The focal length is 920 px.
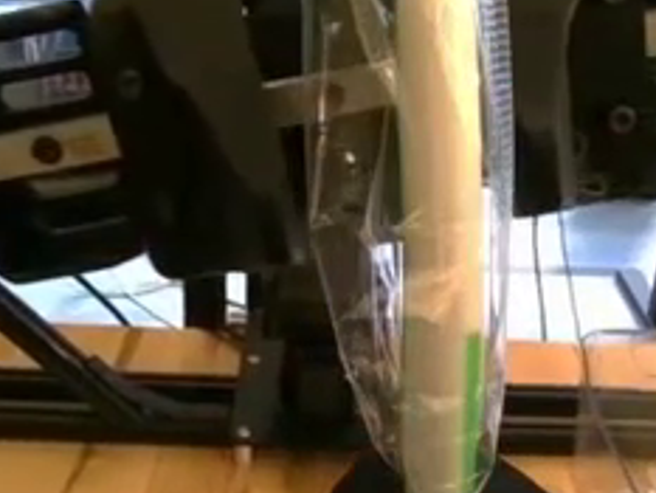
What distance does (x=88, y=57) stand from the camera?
0.642 feet

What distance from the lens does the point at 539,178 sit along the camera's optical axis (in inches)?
6.84

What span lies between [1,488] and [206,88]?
0.527 m

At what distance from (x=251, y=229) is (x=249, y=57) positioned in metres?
0.033

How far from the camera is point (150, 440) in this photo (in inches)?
26.72

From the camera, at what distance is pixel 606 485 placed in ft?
2.106

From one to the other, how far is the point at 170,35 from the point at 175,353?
2.126ft

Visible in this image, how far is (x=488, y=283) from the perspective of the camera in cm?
8.6

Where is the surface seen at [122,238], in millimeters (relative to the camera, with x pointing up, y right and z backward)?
(2, -46, -208)

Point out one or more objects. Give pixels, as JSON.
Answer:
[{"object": "clear wrapper", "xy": [423, 215]}]

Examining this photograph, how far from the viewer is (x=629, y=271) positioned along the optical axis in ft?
10.215

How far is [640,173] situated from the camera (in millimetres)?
194

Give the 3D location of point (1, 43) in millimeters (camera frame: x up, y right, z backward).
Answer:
(42, -68, -196)

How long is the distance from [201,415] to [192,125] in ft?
1.734

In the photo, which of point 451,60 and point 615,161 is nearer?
point 451,60

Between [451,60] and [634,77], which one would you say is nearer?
[451,60]

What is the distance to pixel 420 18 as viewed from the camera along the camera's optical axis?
82 mm
